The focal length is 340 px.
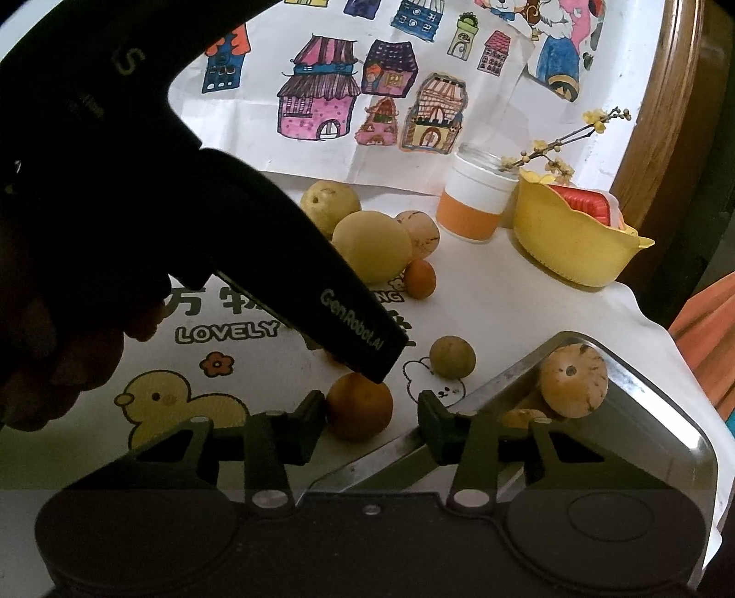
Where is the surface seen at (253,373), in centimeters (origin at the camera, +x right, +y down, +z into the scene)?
(-6.4, 3.1, 17.7)

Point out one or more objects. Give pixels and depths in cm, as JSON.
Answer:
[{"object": "dull orange fruit", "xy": [359, 406], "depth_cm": 14.8}]

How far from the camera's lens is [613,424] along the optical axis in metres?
0.204

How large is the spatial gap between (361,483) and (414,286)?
16.5 centimetres

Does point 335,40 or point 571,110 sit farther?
point 571,110

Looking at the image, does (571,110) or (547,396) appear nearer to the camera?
(547,396)

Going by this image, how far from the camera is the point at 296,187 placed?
13.75 inches

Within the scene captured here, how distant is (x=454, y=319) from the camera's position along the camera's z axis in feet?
0.872

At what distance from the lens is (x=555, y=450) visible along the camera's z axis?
0.248ft

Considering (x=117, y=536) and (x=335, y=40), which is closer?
(x=117, y=536)

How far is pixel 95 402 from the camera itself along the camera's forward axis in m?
0.130

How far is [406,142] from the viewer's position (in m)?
0.349

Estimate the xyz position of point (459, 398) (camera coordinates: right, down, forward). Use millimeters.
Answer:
(54, 50, 202)

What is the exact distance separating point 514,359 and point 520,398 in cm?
4.3

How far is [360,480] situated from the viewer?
13.3 cm

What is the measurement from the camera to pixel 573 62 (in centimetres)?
32.9

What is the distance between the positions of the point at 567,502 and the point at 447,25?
0.414 metres

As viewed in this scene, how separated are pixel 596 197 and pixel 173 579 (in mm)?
451
